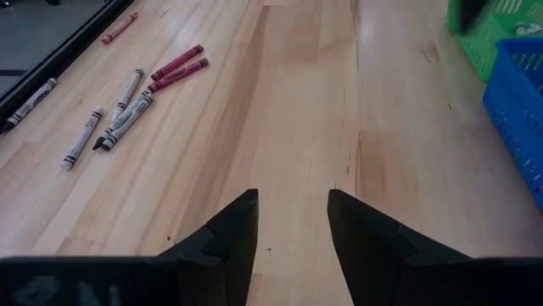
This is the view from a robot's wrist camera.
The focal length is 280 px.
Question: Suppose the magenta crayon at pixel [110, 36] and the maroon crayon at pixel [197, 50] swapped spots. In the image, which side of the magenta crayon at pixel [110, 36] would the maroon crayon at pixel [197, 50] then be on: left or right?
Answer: left

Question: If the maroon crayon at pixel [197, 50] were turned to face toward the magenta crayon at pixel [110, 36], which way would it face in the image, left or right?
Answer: left

